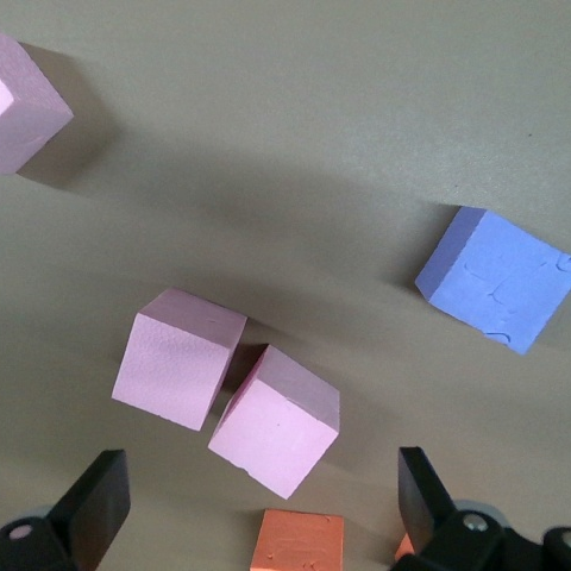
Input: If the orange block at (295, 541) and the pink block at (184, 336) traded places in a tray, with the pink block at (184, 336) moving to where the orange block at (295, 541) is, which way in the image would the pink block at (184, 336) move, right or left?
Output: right
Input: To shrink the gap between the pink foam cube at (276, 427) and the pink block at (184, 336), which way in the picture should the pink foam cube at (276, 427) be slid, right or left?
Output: left
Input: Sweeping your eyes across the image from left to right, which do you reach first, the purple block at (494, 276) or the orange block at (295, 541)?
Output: the orange block
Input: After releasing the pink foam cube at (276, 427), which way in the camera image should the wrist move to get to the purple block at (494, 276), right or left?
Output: right
